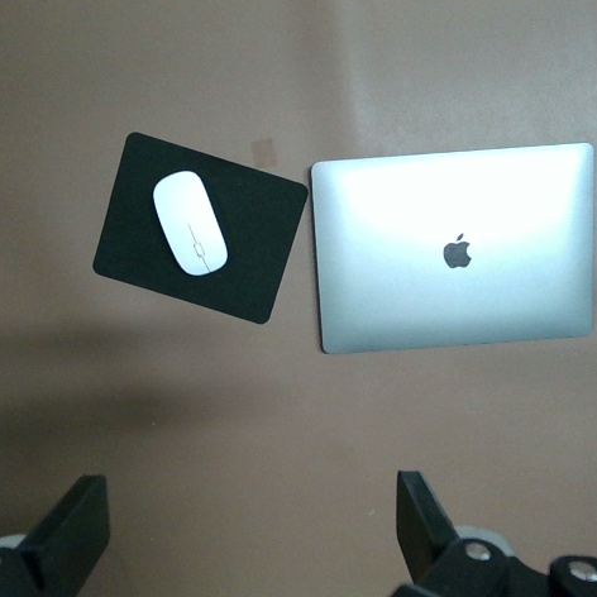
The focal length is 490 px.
Input: Find the true width of the white mouse. Roughly is fine.
Output: 6 centimeters.
Input: What's the z-distance of the closed silver-grey laptop from the camera? Roughly is fine.
Output: 53 centimeters.
Input: Measure longest side of the white mouse. Roughly is fine.
Output: 11 centimeters.
